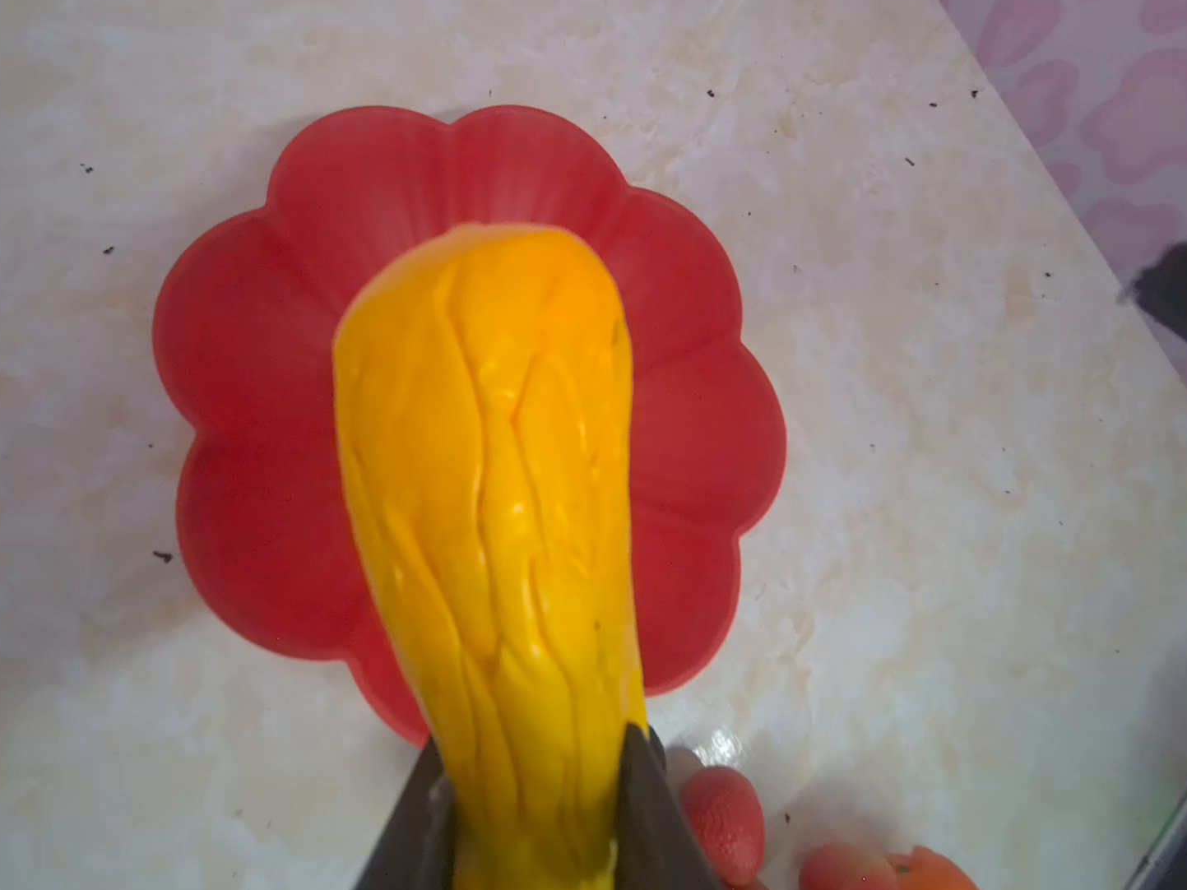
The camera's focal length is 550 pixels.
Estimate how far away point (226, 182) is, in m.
0.265
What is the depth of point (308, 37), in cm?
29.7
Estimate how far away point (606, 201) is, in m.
0.269
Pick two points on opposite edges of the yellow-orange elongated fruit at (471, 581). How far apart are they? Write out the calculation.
Real size ≈ 3.3 cm
Edge pixels: (370, 585), (630, 575)
Size in the image = √((630 - 370)² + (585 - 575)²) = 260 px
